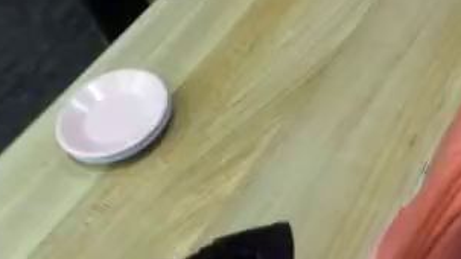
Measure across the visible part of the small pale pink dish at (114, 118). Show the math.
Real size ≈ 7.9 cm
Opposite edges: (59, 144), (167, 90)
Apparent size = √((167 − 59)² + (144 − 90)²) = 121 px
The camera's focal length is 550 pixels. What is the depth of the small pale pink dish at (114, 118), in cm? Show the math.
Distance from the camera = focal length × real size ÷ apparent size = 550 × 7.9 ÷ 121 = 35.9 cm
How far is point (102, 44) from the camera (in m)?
1.89
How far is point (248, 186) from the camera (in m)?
0.34
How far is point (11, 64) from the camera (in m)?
1.94
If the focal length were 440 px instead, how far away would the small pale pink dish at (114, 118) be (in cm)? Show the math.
Distance from the camera = focal length × real size ÷ apparent size = 440 × 7.9 ÷ 121 = 28.7 cm
